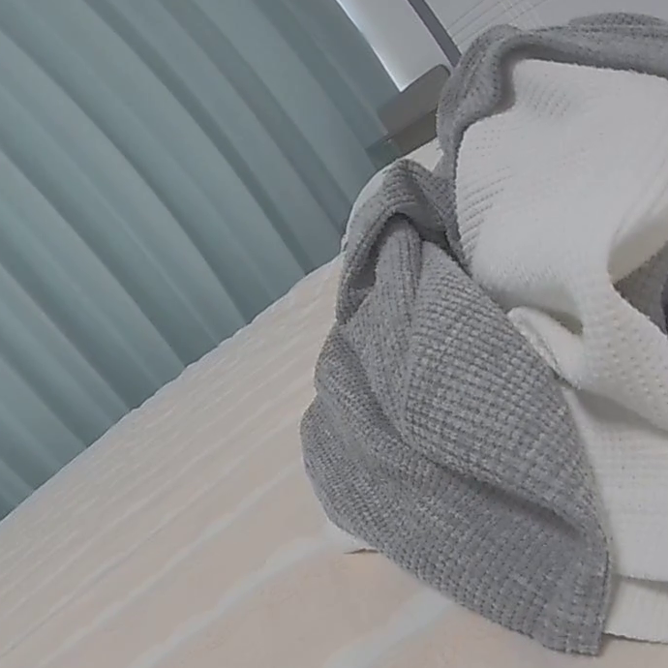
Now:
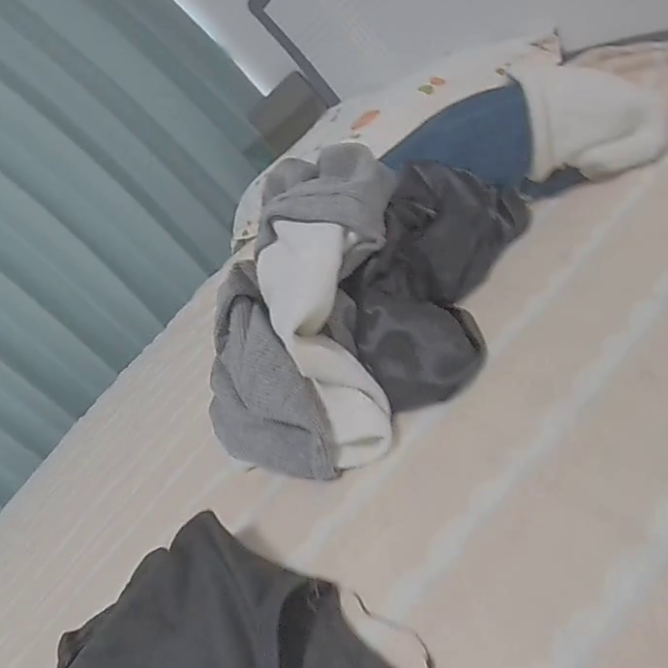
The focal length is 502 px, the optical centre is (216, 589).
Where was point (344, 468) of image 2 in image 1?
[620, 635]
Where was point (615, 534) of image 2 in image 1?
out of view
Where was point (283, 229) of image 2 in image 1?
[533, 79]
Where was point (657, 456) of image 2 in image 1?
out of view
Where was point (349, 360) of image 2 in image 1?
out of view
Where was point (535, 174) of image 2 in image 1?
out of view
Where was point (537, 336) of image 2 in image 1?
out of view
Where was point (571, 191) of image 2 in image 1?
out of view
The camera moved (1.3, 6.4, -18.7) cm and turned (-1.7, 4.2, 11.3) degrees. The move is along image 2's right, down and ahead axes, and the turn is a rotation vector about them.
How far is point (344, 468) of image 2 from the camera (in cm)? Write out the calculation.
Same point in image 1: (620, 635)
Lens distortion: too large to triangulate
Estimated depth ≈ 29.6 cm
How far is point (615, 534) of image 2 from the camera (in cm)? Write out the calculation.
Same point in image 1: out of view, so can't triangulate
Estimated depth ≈ 15.7 cm
